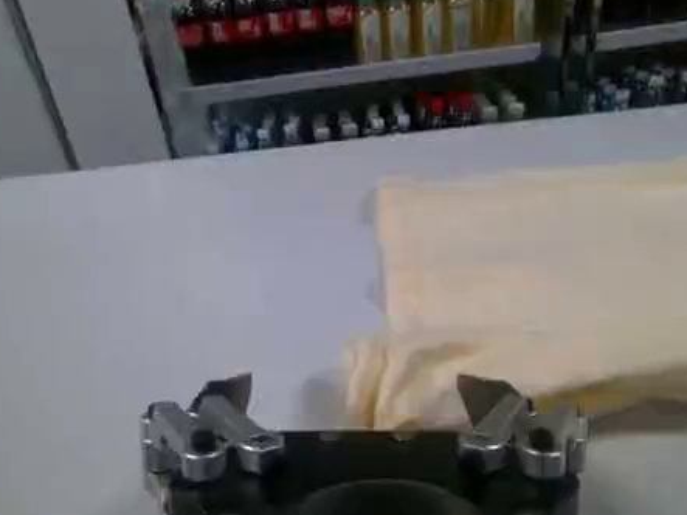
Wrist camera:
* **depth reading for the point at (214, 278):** 36.7 cm
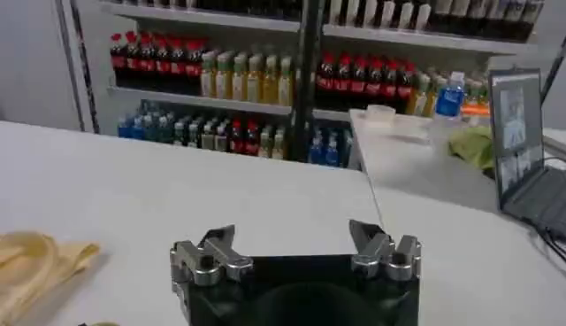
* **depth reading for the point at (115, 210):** 42.9 cm
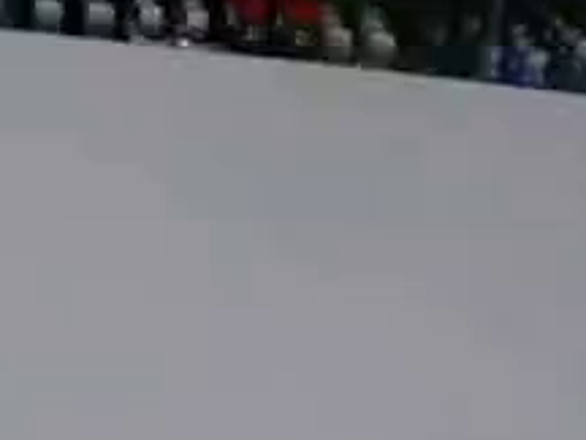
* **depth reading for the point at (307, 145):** 52.5 cm
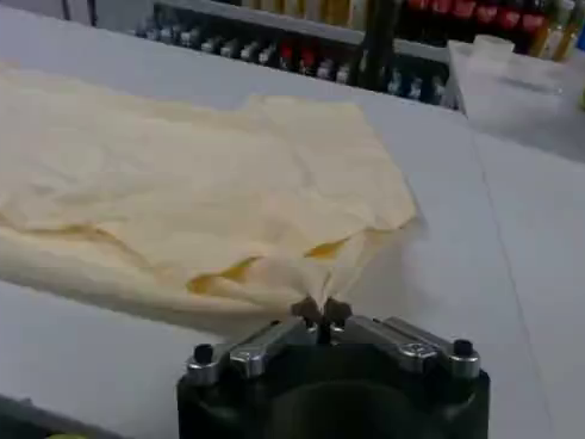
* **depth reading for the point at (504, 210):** 41.7 cm
